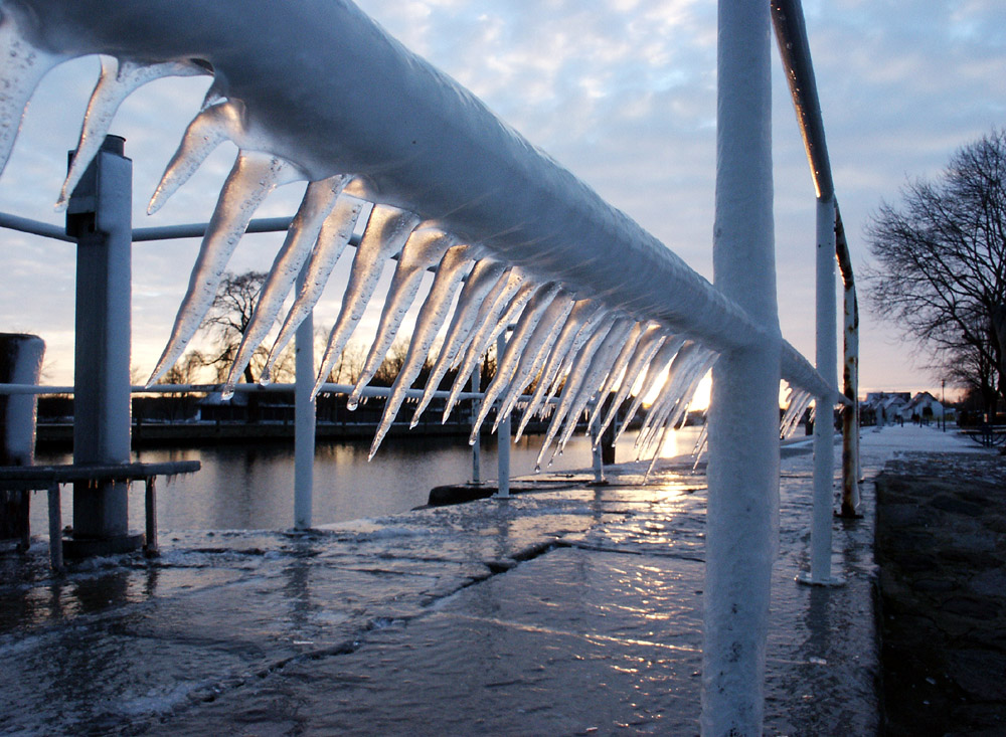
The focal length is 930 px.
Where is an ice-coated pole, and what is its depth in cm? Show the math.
Location: (304, 420)
Edge pixels: (302, 529), (306, 267)
Size in pixels = sqrt((306 - 302)^2 + (529 - 267)^2) = 262 px
True size: about 84.7 cm
Depth = focal length * true size / size in pixels = 930 * 84.7 / 262 = 300.7 cm
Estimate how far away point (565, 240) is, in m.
1.119
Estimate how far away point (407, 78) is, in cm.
100.7
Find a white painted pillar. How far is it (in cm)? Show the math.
Location: (103, 344)
Edge pixels: (100, 552), (109, 136)
Size in pixels = sqrt((109 - 100)^2 + (552 - 136)^2) = 416 px
True size: about 122.6 cm
Depth = focal length * true size / size in pixels = 930 * 122.6 / 416 = 274.1 cm
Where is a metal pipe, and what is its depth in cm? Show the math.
Location: (824, 403)
Edge pixels: (821, 581), (830, 198)
Size in pixels = sqrt((830 - 821)^2 + (581 - 198)^2) = 383 px
True size: about 103.3 cm
Depth = focal length * true size / size in pixels = 930 * 103.3 / 383 = 250.8 cm
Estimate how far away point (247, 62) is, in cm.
96.1
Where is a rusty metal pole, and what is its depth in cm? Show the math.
Location: (847, 372)
Edge pixels: (835, 206), (853, 514)
Size in pixels = sqrt((853 - 835)^2 + (514 - 206)^2) = 309 px
True size: about 123.5 cm
Depth = focal length * true size / size in pixels = 930 * 123.5 / 309 = 371.7 cm
